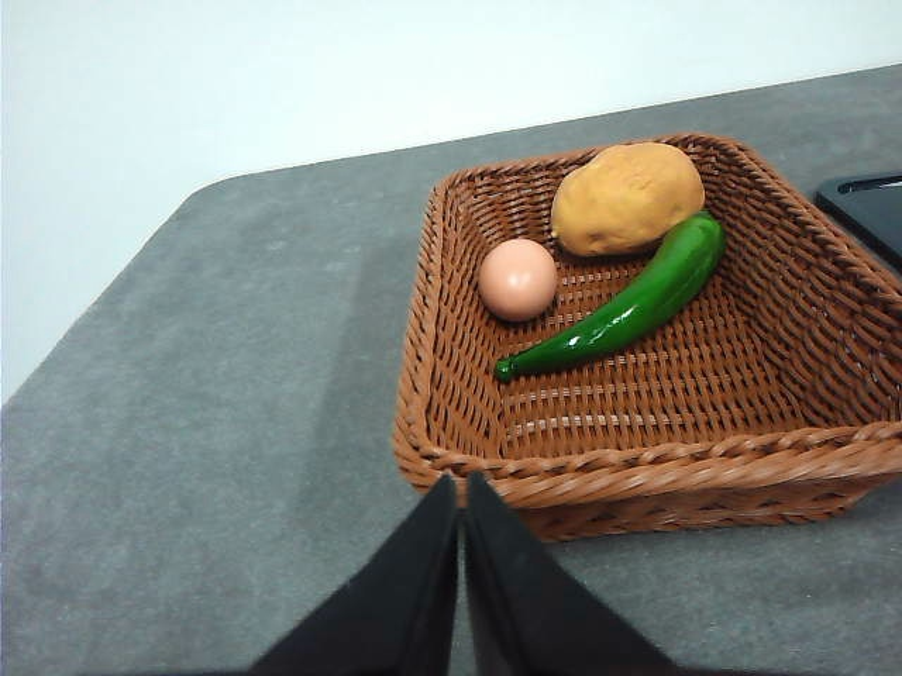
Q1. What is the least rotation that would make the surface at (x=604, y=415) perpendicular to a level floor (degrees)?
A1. 88 degrees

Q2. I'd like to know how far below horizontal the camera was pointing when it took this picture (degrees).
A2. 33 degrees

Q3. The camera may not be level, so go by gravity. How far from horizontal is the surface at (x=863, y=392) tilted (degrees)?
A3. 67 degrees

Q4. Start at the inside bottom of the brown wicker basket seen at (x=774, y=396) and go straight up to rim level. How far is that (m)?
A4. 0.055 m

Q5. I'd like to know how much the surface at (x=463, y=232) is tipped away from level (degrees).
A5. 65 degrees

